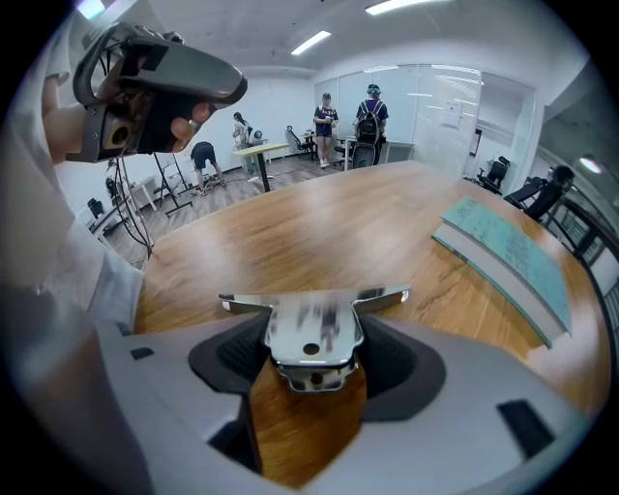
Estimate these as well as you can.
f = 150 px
Is the camera closer to the point at x=358, y=239 than to the point at x=298, y=218? Yes or no? Yes
How much distance lies between the point at x=222, y=183 and the point at x=445, y=201, point to point in centimetres? About 369.7 cm
Depth of the point at x=445, y=201 from the viewer in centimetres? About 25.7 cm
is the point at x=215, y=201 closer than 100 cm to the camera
Yes or no? No
The point at x=393, y=194 or the point at x=222, y=183: which one is farther away from the camera? The point at x=222, y=183
I want to know how far the point at x=267, y=149 is from the camera. Use centimetres. About 139.2 cm
